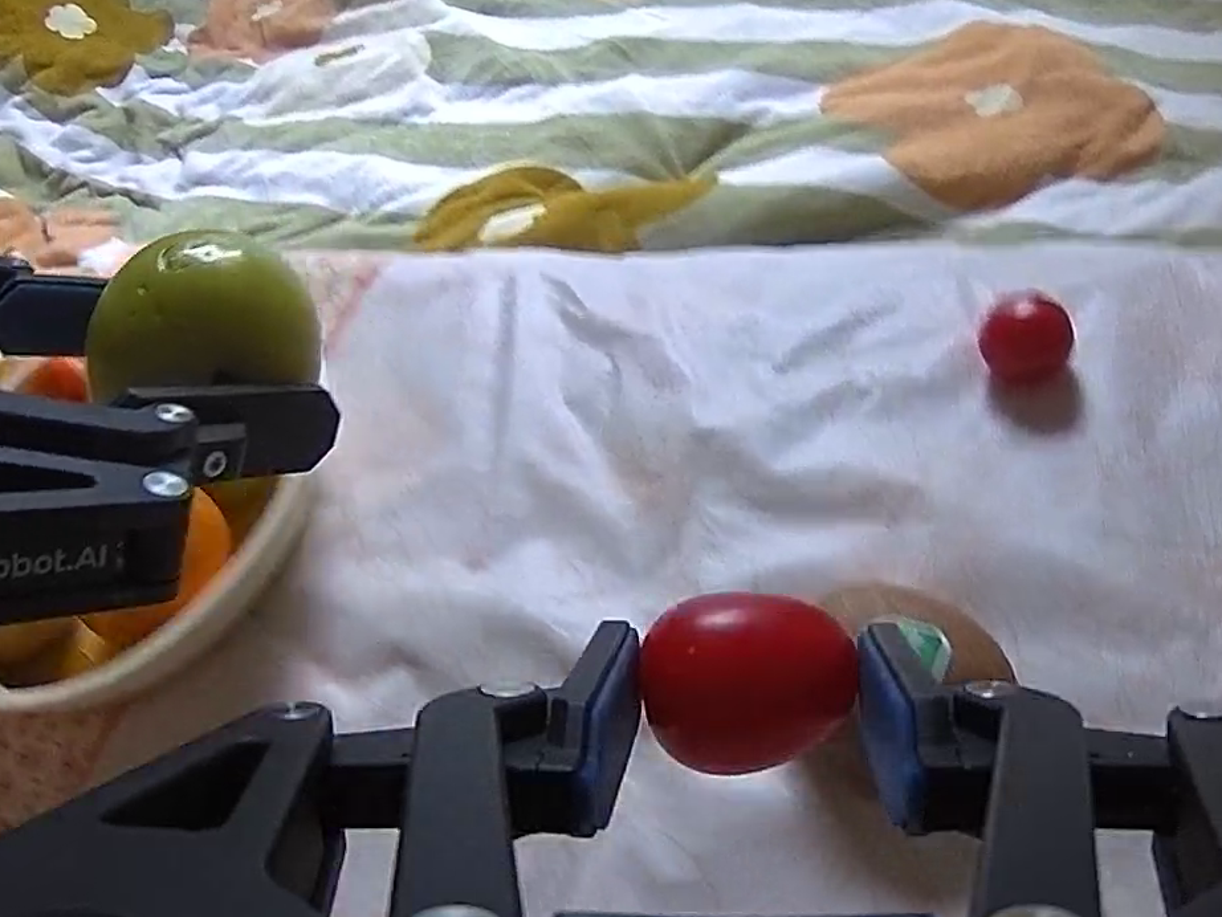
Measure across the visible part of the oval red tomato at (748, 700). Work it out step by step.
Real size: about 2.7 cm
Opposite edges: (748, 593), (748, 773)
Size in the image = 773 - 593 = 180 px
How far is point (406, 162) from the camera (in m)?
0.846
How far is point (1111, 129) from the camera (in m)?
0.747
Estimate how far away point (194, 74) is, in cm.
105.5
